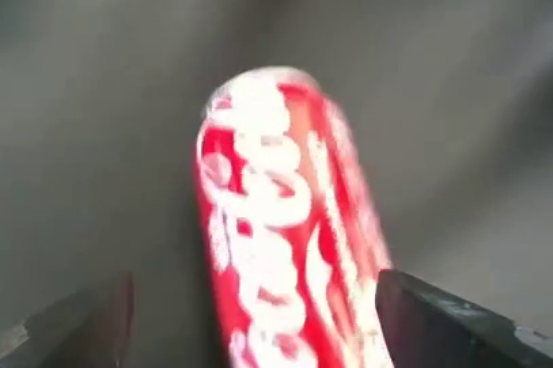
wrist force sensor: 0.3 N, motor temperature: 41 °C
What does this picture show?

A blurry close-up shows a red can with white lettering against a plain grey background, with dark gripper fingers at the lower edges.

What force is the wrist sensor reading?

0.3 N

Find: distance between gripper tips and the can at 295,239. (Unit: centimetres) Just the number.

4.2

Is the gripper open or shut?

The gripper is open, with its fingers apart.

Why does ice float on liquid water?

Ice floats because it is less dense than liquid water.

